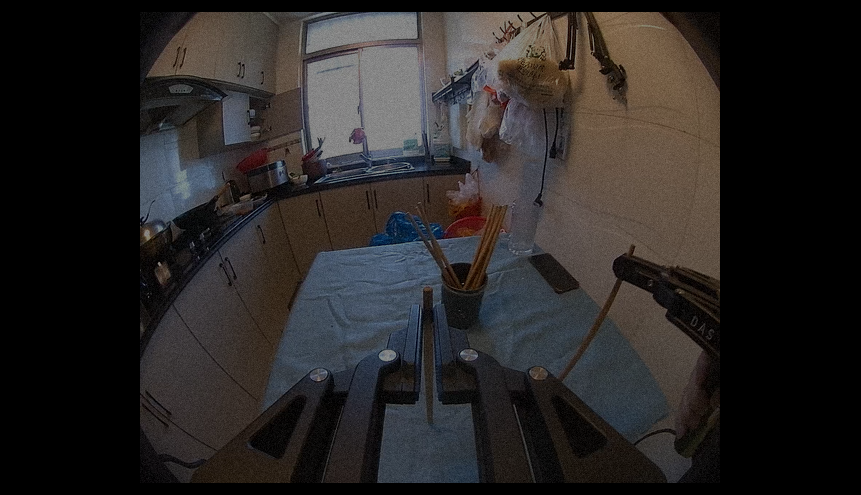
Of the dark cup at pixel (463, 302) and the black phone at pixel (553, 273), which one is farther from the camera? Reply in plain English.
The farther one is the black phone.
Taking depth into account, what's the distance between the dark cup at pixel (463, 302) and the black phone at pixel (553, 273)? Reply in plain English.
It's about 12.6 inches.
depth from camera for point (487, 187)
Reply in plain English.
Looks like 50.4 inches.
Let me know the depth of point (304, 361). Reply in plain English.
12.8 inches from the camera.
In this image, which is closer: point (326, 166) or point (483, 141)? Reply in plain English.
Point (483, 141) is in front.
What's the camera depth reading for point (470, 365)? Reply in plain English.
Roughly 2.7 inches.
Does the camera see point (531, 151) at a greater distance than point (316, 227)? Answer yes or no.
no
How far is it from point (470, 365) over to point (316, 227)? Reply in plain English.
Around 65.8 inches, point to point.
